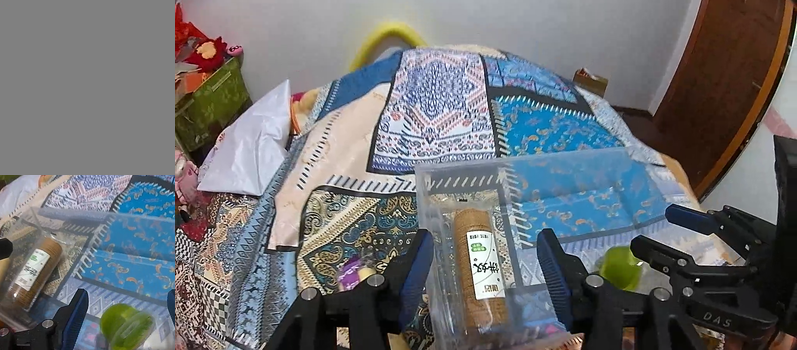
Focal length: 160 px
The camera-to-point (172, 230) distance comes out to 6.5 inches.
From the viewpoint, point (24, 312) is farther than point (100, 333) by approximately 1.6 inches.
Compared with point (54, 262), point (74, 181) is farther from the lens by 5.2 inches.
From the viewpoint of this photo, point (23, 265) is 9.4 inches away.
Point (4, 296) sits 9.6 inches from the camera.
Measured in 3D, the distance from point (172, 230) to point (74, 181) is 11.2 inches.
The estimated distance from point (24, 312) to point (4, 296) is 2.4 inches.
